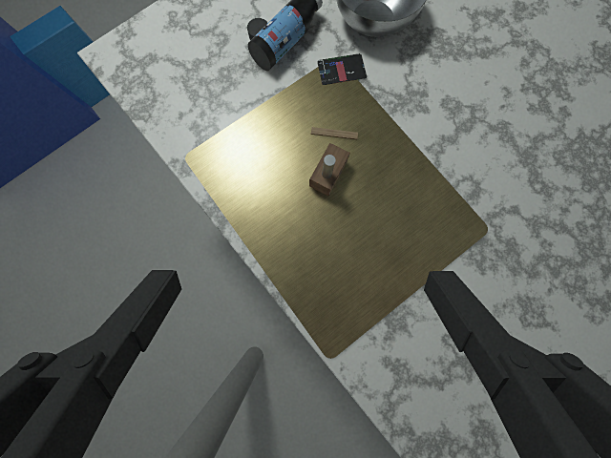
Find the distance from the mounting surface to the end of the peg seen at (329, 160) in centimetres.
5 centimetres

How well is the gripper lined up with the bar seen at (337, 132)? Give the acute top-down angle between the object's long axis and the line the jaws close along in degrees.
7°

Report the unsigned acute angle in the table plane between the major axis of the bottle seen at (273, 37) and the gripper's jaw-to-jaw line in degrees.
51°

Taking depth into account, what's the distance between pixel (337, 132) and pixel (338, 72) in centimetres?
12 centimetres

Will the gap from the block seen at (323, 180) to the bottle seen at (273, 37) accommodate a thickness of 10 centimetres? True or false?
true

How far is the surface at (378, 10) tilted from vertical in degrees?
90°

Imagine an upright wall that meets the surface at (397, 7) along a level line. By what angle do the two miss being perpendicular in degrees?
35°

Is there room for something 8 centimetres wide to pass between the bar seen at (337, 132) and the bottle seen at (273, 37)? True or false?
true

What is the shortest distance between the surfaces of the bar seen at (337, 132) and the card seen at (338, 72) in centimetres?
9 centimetres

